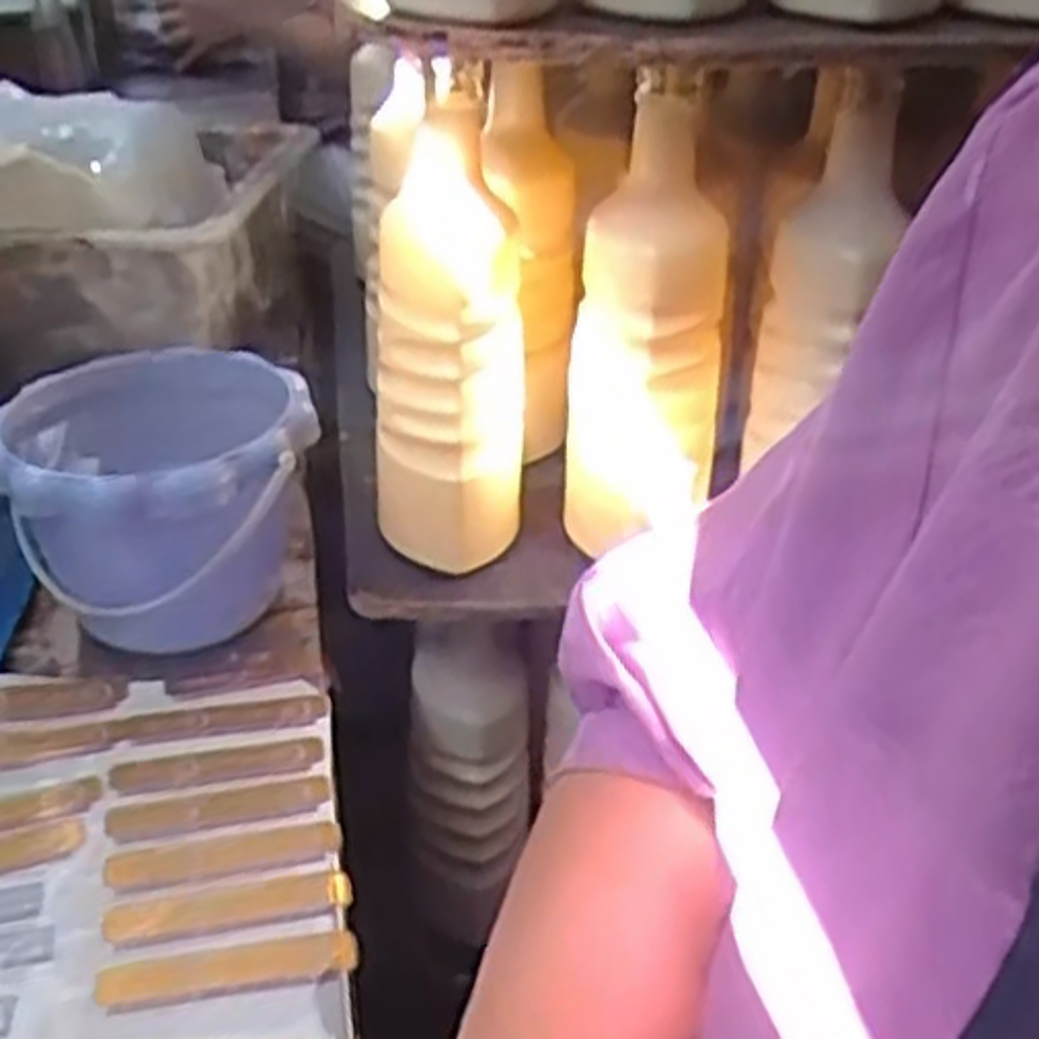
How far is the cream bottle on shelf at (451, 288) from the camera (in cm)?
66.0
